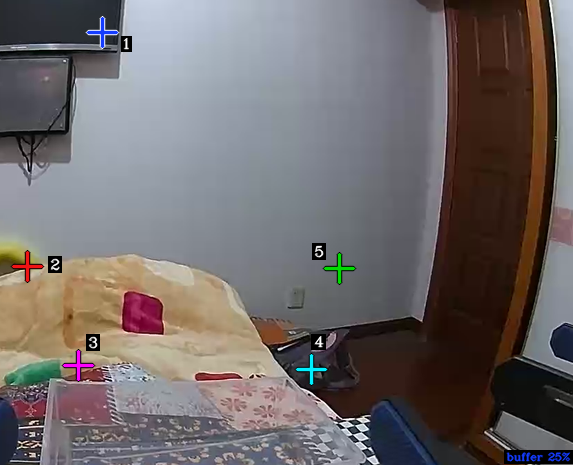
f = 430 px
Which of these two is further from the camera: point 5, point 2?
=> point 5
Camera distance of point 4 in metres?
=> 1.56
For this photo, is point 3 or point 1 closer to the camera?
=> point 3
